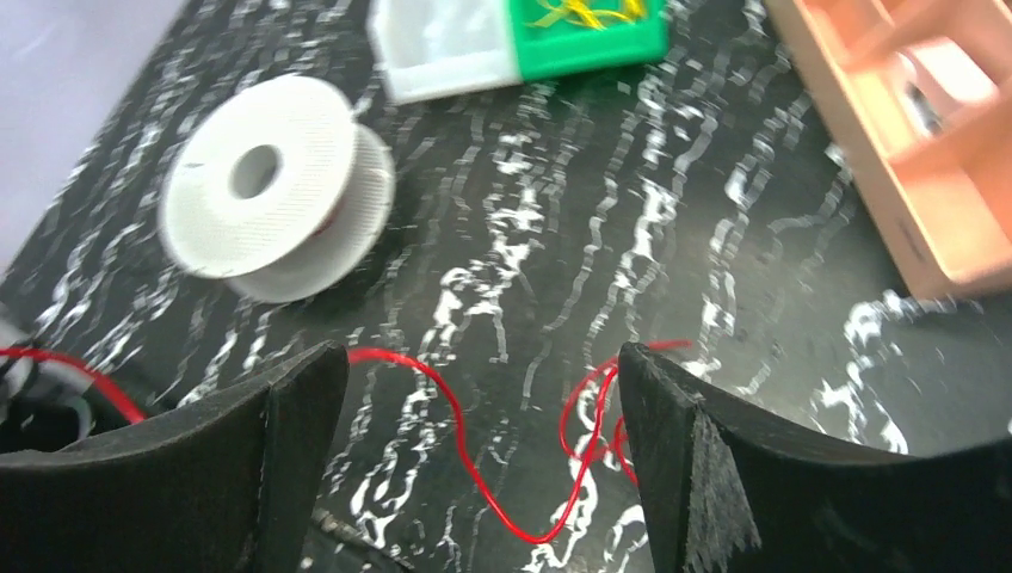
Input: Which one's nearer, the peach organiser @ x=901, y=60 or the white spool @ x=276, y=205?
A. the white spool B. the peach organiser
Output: B. the peach organiser
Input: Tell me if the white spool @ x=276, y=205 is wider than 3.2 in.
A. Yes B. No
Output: A. Yes
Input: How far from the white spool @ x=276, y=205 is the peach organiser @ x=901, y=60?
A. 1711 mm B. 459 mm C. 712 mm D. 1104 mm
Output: B. 459 mm
